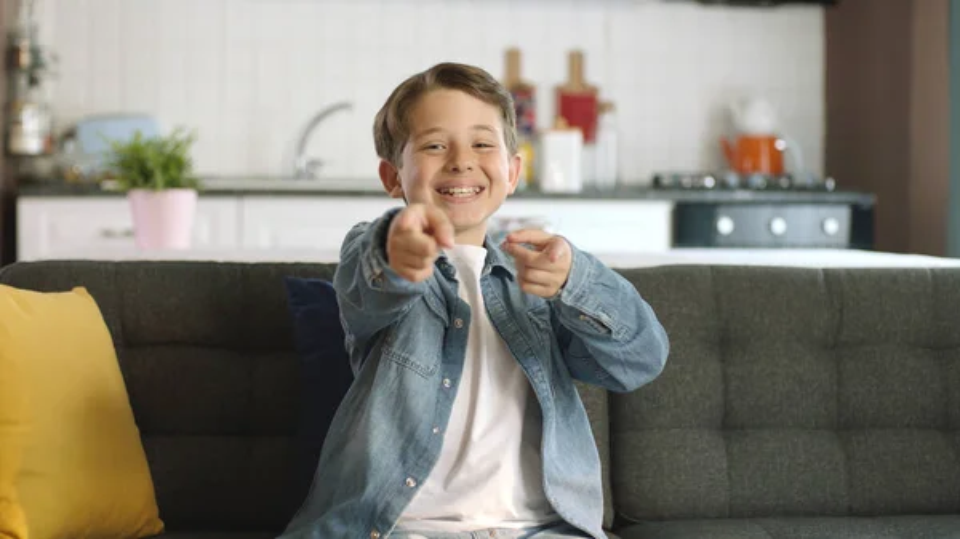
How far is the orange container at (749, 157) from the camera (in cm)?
532.0
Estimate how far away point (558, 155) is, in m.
4.902
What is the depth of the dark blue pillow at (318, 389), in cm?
196.6
